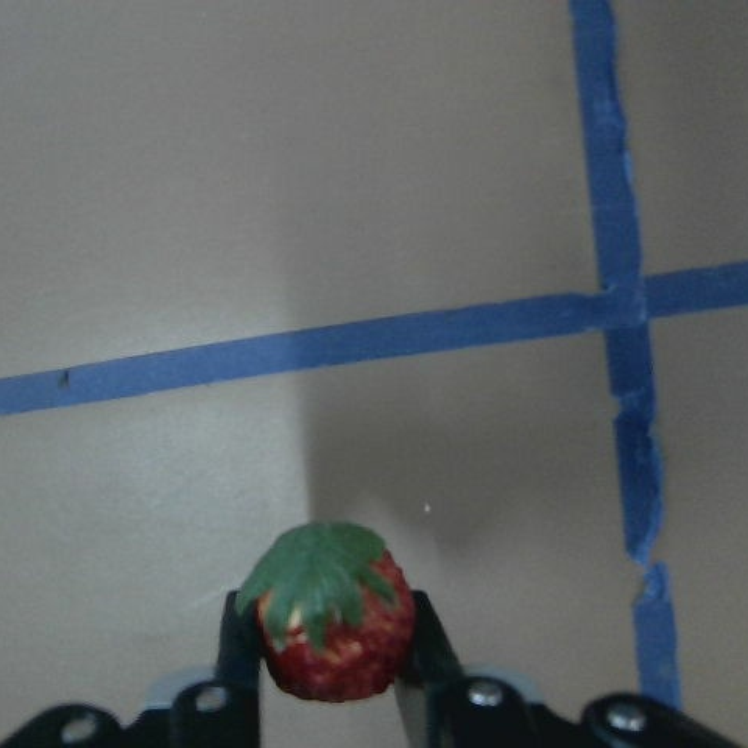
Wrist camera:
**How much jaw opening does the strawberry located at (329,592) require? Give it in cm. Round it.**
3 centimeters

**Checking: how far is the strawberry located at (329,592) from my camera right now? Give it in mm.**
123 millimeters

